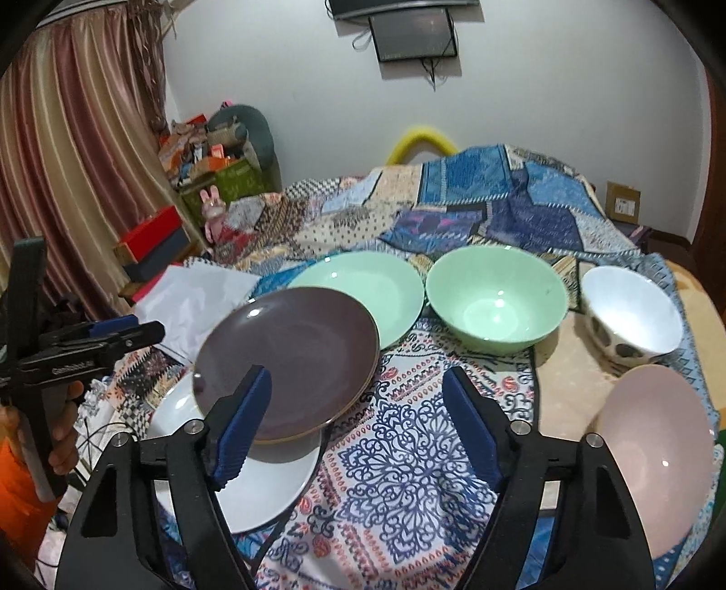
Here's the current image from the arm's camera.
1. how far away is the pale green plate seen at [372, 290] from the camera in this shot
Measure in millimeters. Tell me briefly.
Looks like 361 mm.
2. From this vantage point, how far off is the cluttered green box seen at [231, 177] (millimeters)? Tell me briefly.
About 1346 mm from the camera.
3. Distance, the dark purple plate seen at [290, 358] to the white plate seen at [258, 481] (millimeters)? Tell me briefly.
roughly 130 mm
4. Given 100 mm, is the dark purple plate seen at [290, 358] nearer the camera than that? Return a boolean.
false
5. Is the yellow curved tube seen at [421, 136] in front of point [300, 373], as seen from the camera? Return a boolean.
false
